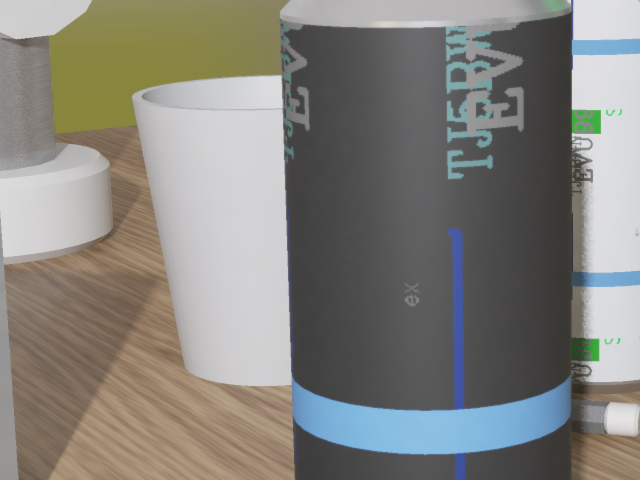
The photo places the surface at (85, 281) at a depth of 682 mm.
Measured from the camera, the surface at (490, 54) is 301 mm away.
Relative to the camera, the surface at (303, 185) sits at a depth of 318 mm.
